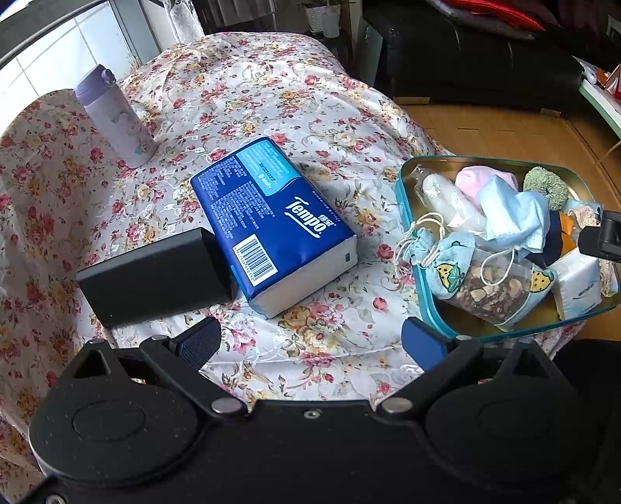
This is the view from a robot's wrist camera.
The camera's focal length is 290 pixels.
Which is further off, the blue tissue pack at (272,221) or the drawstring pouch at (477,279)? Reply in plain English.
I think the blue tissue pack.
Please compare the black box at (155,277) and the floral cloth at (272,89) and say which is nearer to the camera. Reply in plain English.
the black box
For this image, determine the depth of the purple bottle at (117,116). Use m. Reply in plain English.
0.303 meters from the camera.
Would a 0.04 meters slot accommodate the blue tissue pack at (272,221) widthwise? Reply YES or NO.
NO
